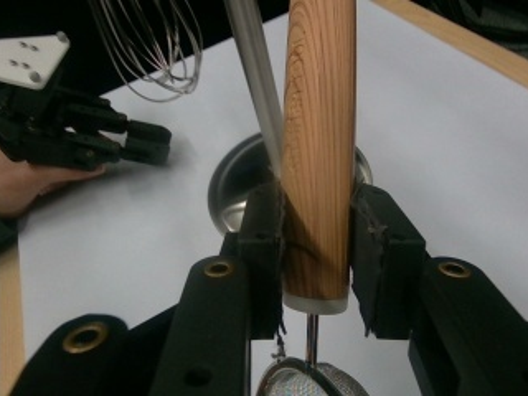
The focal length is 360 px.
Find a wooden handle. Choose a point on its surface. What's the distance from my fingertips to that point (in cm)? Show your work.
Where the fingertips would meet: at (308, 218), depth ≈ 11.2 cm
Wooden handle: at (319, 149), depth ≈ 9.5 cm
Ahead = object depth - fingertip depth = 9.5 - 11.2 = -1.7 cm
Right of the fingertips ≈ 0.2 cm
Down from the fingertips ≈ -1.9 cm
Straight-line distance = sqrt(ahead^2 + right^2 + down^2) = sqrt((-1.7)^2 + 0.2^2 + (-1.9)^2) = 2.6 cm
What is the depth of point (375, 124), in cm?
35.1
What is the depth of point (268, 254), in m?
0.076
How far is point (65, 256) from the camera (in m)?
0.320
